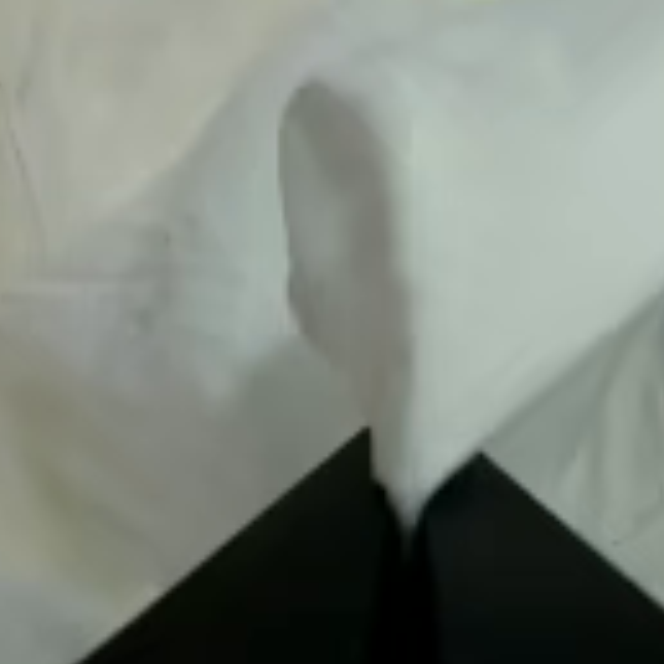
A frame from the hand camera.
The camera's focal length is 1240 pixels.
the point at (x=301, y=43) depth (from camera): 48.3 cm
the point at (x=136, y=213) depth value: 45.1 cm
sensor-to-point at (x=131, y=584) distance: 42.7 cm
